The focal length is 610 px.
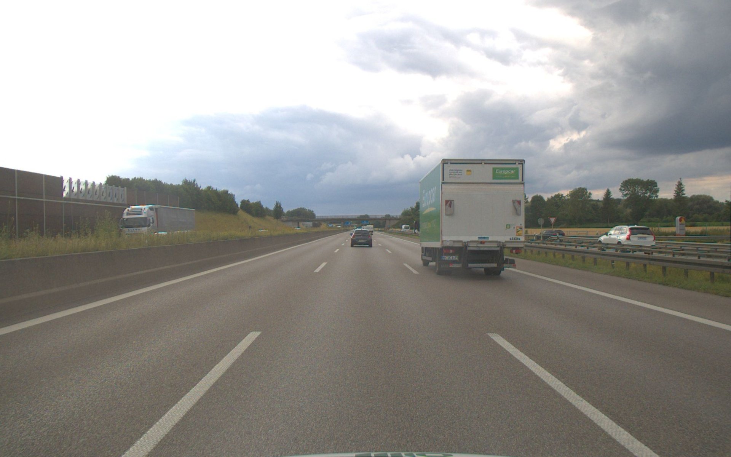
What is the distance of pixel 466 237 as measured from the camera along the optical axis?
17.3 m

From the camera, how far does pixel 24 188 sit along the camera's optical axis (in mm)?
58459

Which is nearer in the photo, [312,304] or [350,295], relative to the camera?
[312,304]

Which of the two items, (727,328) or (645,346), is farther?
(727,328)

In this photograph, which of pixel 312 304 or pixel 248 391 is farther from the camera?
pixel 312 304

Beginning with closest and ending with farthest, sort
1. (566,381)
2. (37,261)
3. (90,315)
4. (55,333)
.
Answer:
(566,381) < (55,333) < (90,315) < (37,261)

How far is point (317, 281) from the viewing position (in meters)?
17.5

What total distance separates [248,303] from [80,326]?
3.48m

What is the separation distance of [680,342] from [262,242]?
101 feet

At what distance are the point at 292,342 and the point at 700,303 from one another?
9.11m

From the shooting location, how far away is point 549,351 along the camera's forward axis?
7.67 meters

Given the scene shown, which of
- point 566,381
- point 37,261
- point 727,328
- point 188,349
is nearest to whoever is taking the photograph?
point 566,381

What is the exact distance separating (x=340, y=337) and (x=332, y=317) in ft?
6.08

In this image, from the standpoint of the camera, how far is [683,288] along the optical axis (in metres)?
16.1

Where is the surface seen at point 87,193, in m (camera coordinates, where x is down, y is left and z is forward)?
(-3.51, 33.45, 72.36)

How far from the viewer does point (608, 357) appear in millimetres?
7389

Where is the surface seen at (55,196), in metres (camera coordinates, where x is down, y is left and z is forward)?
(-2.82, 33.12, 64.42)

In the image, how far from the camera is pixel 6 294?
403 inches

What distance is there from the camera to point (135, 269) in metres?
16.1

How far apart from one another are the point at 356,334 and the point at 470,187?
930cm

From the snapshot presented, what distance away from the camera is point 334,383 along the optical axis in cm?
607

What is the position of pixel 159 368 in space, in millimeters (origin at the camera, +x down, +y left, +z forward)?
(1488, 2294, 6656)

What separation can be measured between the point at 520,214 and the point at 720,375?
36.4 ft
